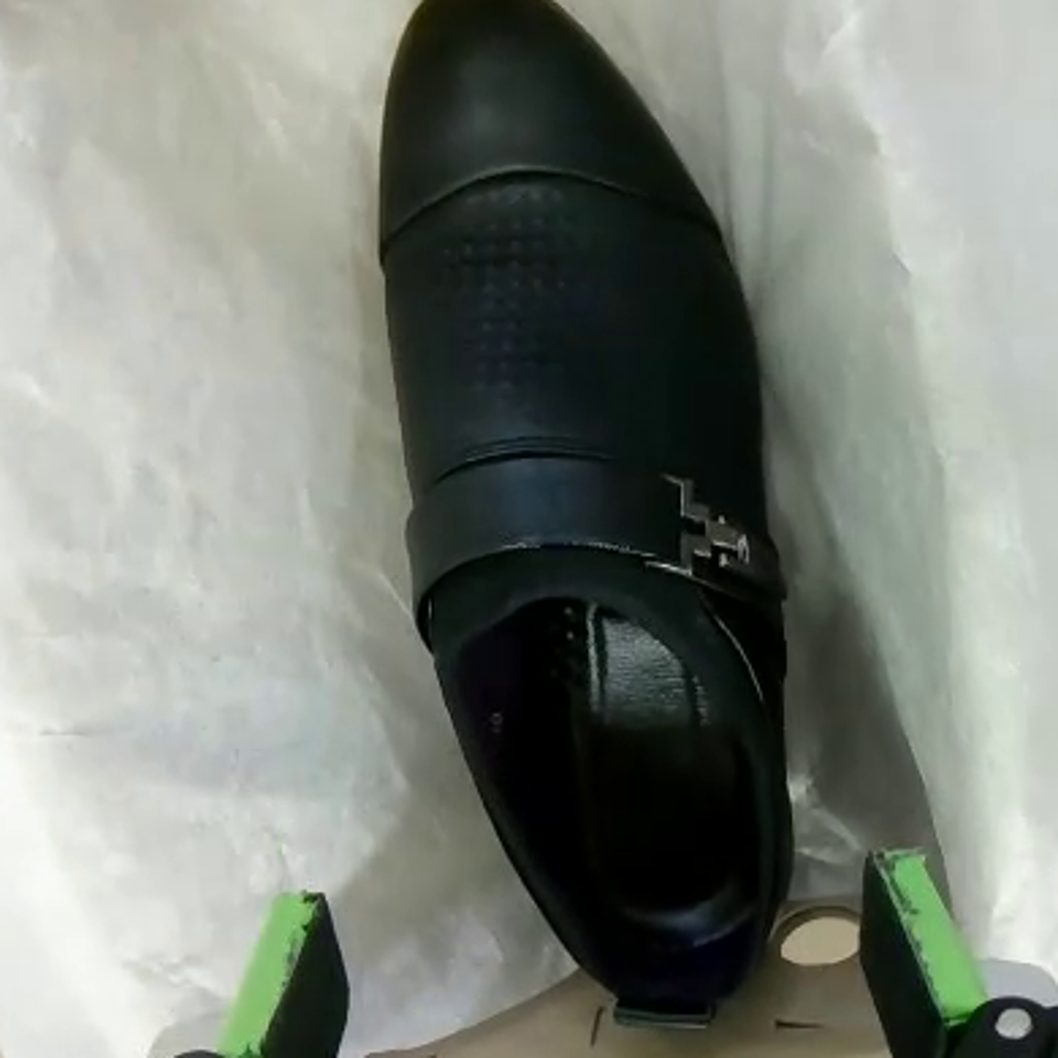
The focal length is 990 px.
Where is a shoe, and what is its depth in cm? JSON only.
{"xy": [592, 560], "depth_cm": 19.5}
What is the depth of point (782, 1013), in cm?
24.3
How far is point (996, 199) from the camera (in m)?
0.151
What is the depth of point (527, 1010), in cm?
27.1
